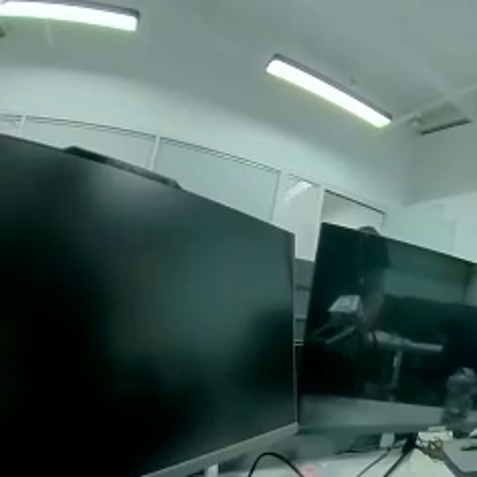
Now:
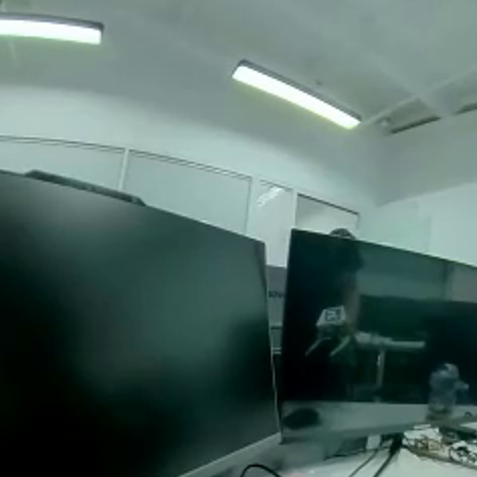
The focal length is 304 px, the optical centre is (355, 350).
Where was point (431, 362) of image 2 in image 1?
[448, 366]
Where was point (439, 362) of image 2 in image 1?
[457, 366]
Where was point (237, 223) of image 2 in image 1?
[265, 214]
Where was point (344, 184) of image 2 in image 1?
[372, 183]
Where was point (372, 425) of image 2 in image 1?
[387, 423]
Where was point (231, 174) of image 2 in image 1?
[259, 167]
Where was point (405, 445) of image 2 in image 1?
[418, 446]
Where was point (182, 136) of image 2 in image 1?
[213, 126]
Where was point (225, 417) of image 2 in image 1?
[243, 404]
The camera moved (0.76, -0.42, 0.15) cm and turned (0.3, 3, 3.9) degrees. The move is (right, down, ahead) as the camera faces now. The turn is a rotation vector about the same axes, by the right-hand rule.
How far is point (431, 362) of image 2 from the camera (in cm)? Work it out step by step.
In image 1: (448, 366)
Lens distortion: small
With the camera's turn undone = (448, 366) rotated by (-0.3, -3, -3.9) degrees = (432, 362)
Shift in x = 432 − 431 = 1 px, too small to triangulate
Depth by eye ≈ 63.0 cm
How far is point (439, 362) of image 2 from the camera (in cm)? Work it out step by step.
In image 1: (457, 366)
Lens distortion: small
With the camera's turn undone = (457, 366) rotated by (-0.3, -3, -3.9) degrees = (440, 361)
Shift in x = 440 − 439 = 1 px, too small to triangulate
Depth by eye ≈ 63.8 cm
